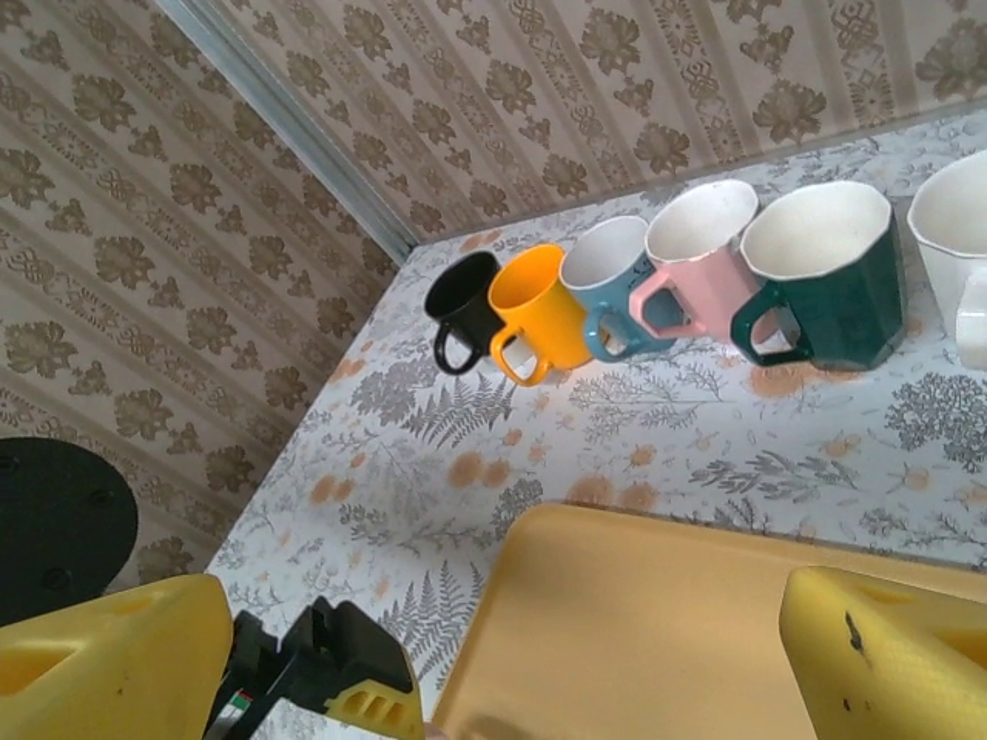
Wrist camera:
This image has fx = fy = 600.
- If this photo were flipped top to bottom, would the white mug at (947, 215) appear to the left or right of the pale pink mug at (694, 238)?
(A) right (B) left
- (A) right
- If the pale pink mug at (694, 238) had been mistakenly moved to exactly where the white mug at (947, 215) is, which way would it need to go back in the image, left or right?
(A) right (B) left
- (B) left
